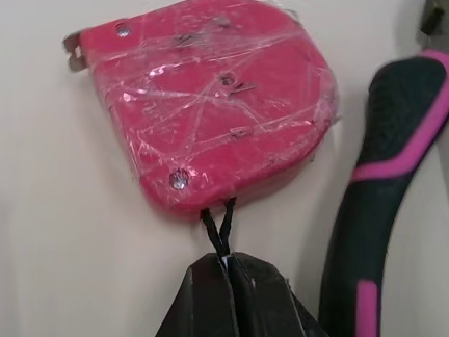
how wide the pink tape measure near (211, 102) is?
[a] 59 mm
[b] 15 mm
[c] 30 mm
a
